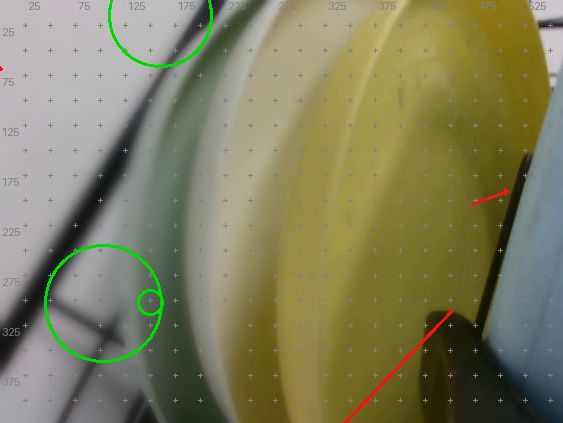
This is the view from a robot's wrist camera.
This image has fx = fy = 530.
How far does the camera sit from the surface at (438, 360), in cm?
10.1 centimeters
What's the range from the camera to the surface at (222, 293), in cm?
12.3 centimeters
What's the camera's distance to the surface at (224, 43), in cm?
14.4 centimeters
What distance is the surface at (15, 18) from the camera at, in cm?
21.6 centimeters
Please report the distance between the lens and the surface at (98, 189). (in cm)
25.3 centimeters
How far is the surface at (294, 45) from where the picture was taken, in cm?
14.0 centimeters
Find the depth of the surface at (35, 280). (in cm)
24.0 centimeters
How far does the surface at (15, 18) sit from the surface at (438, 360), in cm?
20.8 centimeters
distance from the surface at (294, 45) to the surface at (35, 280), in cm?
16.8 centimeters
